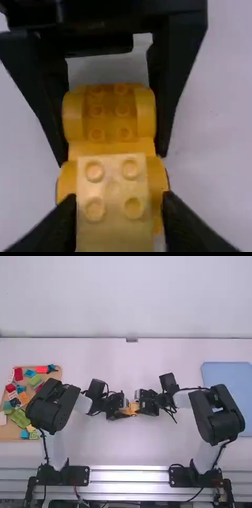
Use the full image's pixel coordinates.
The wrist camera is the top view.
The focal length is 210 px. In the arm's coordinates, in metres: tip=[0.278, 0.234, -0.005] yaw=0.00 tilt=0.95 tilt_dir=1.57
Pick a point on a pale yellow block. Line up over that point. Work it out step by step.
Pale yellow block: at (111, 204)
Going straight down, the gripper lands at: (122, 203)
Gap right in the picture ≈ -0.005 m
Gap up in the picture ≈ -0.002 m
Picture right, in the arm's axes = (cos(yaw), sin(yaw)) = (cos(0.00), sin(0.00)) = (1.000, 0.000)
Picture up, in the arm's axes = (-sin(yaw), cos(yaw)) = (0.000, 1.000)
Move = gap right × picture right + gap up × picture up = -0.005 × (1.000, 0.000) + (-0.002) × (0.000, 1.000) = (-0.005, -0.002) m
Goal = tip + move = (0.278, 0.234) + (-0.005, -0.002) = (0.273, 0.232) m
Length of the move = √((-0.005)² + (-0.002)²) = 0.005 m
Lined up already (within 0.02 m)? 0.005 < 0.02, so yes
